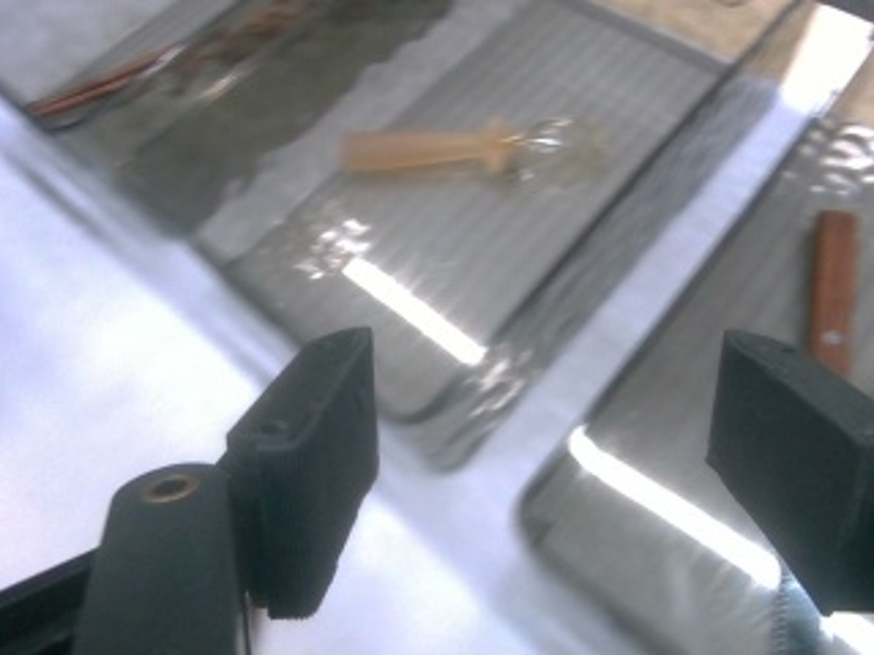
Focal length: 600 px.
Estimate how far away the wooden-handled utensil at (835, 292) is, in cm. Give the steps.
Physical span ≈ 1.8 cm
Edge pixels: (813, 291), (856, 294)
Span in the image = √((856 - 813)² + (294 - 291)²) = 43 px
Depth = focal length · physical span / span in the image = 600 · 1.8 / 43 = 25.1 cm
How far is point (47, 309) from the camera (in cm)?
28.1
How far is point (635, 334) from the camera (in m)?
0.252
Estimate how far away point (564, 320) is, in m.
0.224
